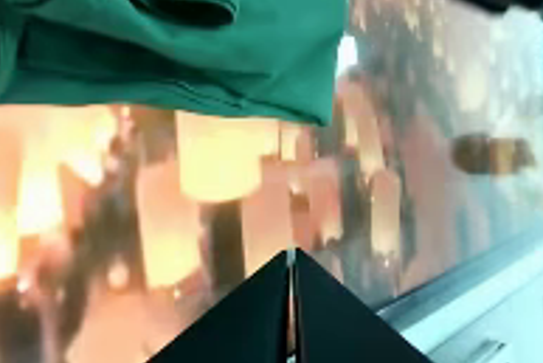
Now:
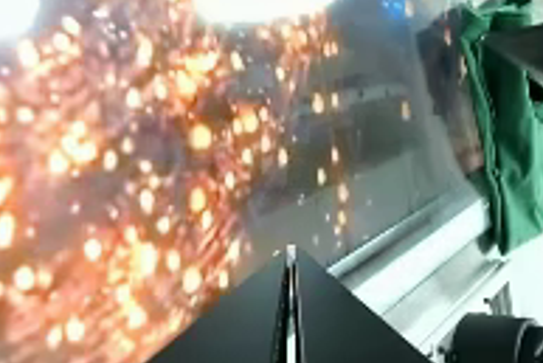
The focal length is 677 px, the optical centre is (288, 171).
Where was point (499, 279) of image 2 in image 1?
[499, 360]
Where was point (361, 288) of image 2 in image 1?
hidden
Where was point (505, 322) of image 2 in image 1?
out of view
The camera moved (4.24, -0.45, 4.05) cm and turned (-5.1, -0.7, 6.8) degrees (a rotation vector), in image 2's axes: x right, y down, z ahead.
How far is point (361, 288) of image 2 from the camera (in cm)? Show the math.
Same point in image 1: hidden, so can't triangulate
Depth by eye: about 62.4 cm
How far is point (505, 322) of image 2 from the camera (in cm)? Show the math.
Same point in image 1: out of view, so can't triangulate
Depth by eye: about 70.7 cm
